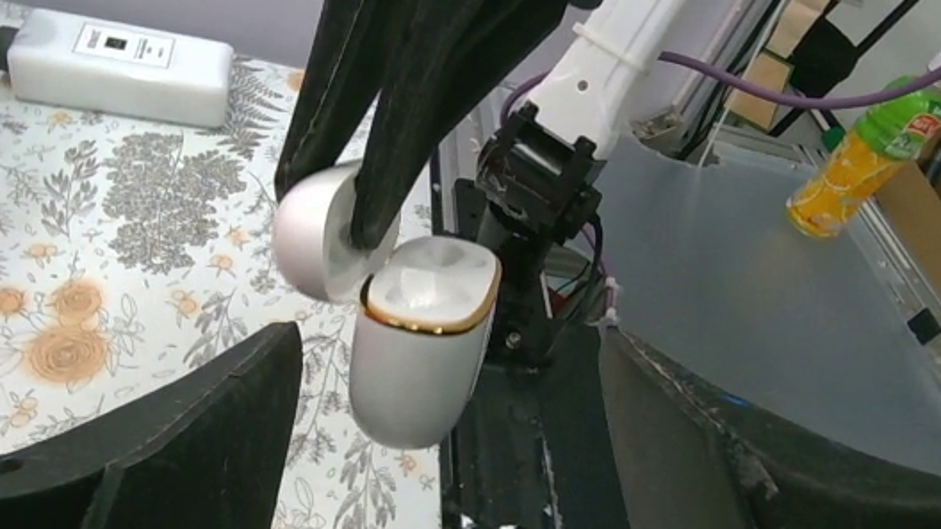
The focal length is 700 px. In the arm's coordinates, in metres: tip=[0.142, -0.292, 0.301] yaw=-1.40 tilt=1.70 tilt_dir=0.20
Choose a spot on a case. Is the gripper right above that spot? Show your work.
Case: pixel (421, 357)
Spot straight below the gripper: (450, 340)
Offset right in the picture ≈ -0.011 m
Offset up in the picture ≈ -0.023 m
Picture right, in the arm's axes = (cos(yaw), sin(yaw)) = (cos(-1.40), sin(-1.40)) = (0.170, -0.985)
Picture up, in the arm's axes = (-sin(yaw), cos(yaw)) = (0.985, 0.170)
Move = offset right × picture right + offset up × picture up = -0.011 × (0.170, -0.985) + (-0.023) × (0.985, 0.170) = (-0.025, 0.007) m
New position = tip + move = (0.142, -0.292) + (-0.025, 0.007) = (0.117, -0.285) m
Length of the move = √((-0.025)² + 0.007²) = 0.026 m
Lined up (within 0.02 m)? 0.026 ≥ 0.02, so no
